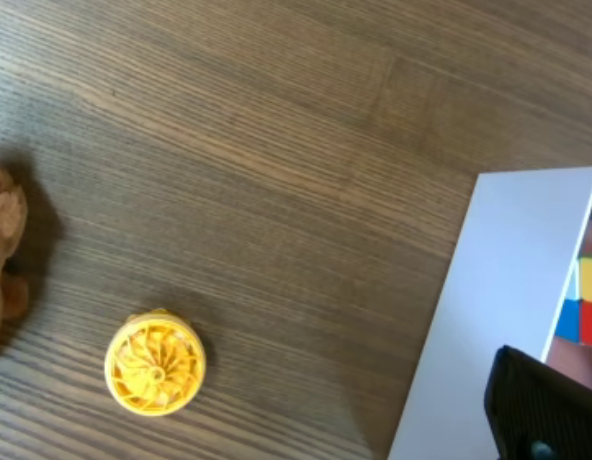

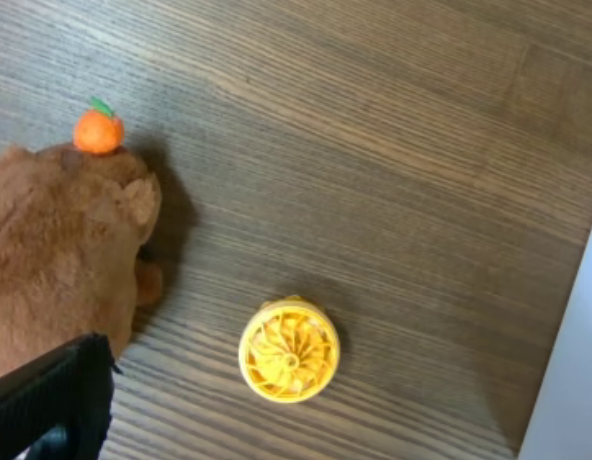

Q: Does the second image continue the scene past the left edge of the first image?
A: yes
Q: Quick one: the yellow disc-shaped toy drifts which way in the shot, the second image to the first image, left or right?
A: left
